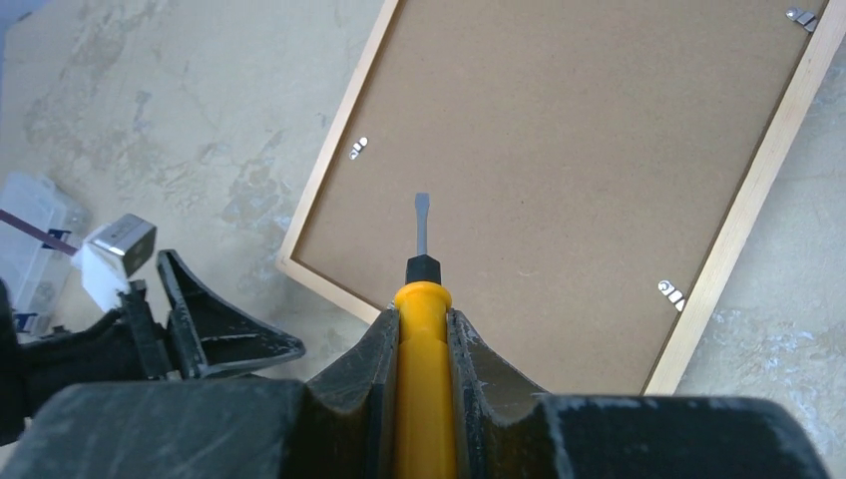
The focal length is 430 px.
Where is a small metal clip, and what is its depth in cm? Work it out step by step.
Position in the image: (667, 289)
Edge pixels: (661, 281), (683, 305)
Span in the image = √((683 - 661)² + (305 - 281)²) = 33 px
True span ≈ 2.0 cm
Depth = focal length × true span / span in the image = 430 × 2.0 / 33 = 26.1 cm
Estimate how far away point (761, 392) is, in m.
0.265
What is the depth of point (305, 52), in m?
0.449
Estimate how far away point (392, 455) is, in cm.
8.8
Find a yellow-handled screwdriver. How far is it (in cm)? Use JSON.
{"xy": [424, 439], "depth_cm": 9.3}
